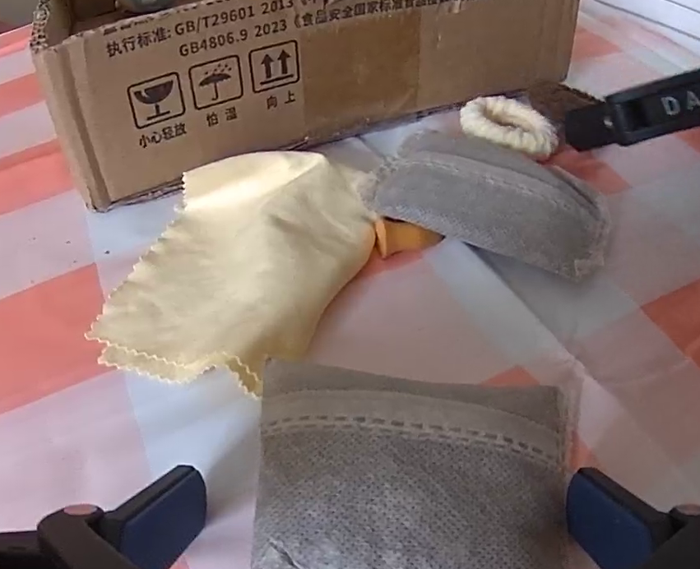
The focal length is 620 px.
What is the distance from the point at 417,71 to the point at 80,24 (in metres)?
0.265

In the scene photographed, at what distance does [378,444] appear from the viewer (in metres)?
0.130

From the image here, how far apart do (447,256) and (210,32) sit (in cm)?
11.9

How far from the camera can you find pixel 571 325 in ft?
0.625

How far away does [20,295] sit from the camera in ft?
0.681

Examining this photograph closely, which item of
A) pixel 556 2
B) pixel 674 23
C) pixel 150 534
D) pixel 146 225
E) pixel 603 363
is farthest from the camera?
pixel 674 23

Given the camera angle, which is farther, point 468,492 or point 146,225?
point 146,225

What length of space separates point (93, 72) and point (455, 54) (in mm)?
156

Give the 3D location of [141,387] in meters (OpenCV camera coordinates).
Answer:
(-0.064, 0.031, 0.178)

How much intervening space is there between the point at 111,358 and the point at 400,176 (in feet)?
0.387

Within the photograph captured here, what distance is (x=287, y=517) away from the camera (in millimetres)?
122

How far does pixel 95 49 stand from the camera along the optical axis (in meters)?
0.191

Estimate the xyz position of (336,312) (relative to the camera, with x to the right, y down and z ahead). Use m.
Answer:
(-0.004, 0.009, 0.197)

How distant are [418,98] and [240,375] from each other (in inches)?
6.38

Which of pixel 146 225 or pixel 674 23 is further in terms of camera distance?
pixel 674 23

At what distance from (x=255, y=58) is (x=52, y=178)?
0.114 m

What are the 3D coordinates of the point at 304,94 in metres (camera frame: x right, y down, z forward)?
(-0.019, -0.078, 0.245)

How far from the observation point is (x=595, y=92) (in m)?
0.310

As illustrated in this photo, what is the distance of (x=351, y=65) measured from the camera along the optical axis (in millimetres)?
245

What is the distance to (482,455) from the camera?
125 millimetres

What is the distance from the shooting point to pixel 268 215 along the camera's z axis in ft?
0.689

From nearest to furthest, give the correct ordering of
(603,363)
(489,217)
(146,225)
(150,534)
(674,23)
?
(150,534), (603,363), (489,217), (146,225), (674,23)

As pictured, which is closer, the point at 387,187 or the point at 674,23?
the point at 387,187
